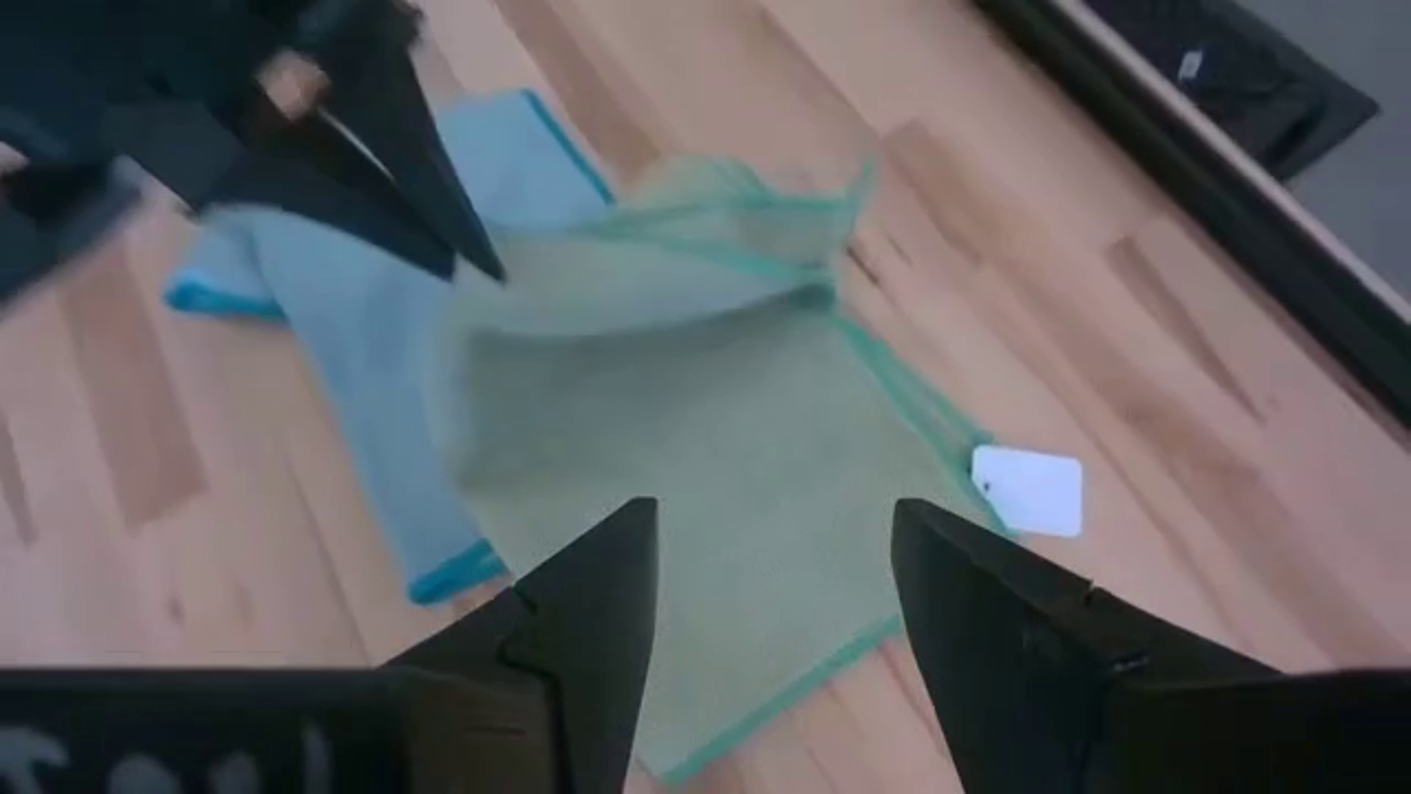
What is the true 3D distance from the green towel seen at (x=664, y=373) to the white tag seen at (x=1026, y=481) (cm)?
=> 17.5 cm
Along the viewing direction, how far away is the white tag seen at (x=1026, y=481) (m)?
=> 0.319 m
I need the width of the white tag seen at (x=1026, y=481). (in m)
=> 0.046 m
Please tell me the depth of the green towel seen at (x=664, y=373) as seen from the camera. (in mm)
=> 355 mm
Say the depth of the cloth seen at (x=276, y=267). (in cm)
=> 39.6 cm
